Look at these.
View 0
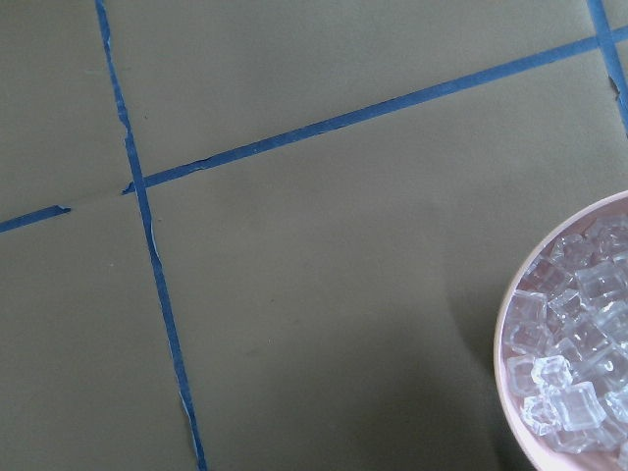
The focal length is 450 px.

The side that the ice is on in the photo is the right.
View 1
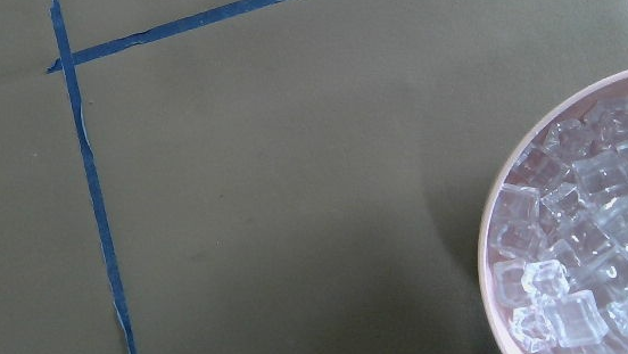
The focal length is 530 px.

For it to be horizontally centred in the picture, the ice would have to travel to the left.
